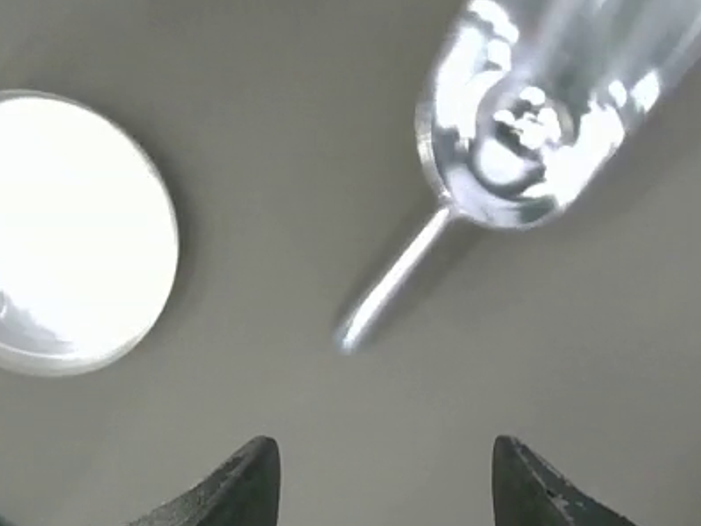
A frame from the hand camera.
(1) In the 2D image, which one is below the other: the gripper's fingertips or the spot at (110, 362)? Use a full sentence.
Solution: In the 2D image, the gripper's fingertips are below the spot at (110, 362).
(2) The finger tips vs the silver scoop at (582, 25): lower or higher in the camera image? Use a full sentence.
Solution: The finger tips are lower in the camera image.
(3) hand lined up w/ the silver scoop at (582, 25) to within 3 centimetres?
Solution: nope
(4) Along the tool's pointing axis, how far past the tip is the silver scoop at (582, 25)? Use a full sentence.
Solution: The gripper's remaining advance to be level with the silver scoop at (582, 25) is 0.151 metres.
